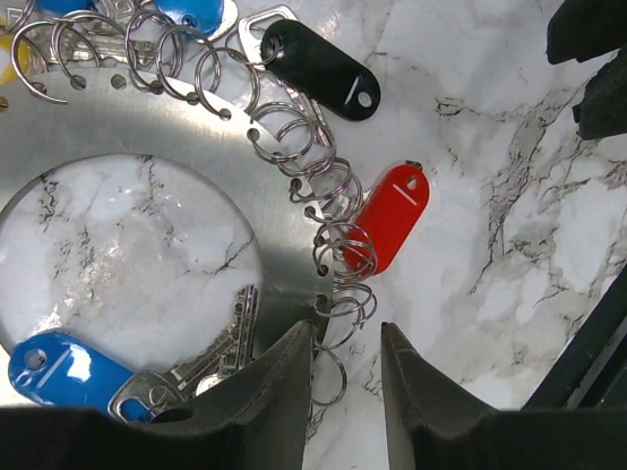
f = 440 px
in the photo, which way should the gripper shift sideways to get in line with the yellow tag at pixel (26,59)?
left
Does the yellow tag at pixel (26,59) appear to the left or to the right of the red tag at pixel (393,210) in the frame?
left
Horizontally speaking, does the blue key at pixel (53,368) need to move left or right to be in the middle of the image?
right
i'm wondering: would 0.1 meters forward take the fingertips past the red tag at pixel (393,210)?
yes
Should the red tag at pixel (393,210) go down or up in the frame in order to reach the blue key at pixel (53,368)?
down
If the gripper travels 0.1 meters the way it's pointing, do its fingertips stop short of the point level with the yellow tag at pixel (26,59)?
no
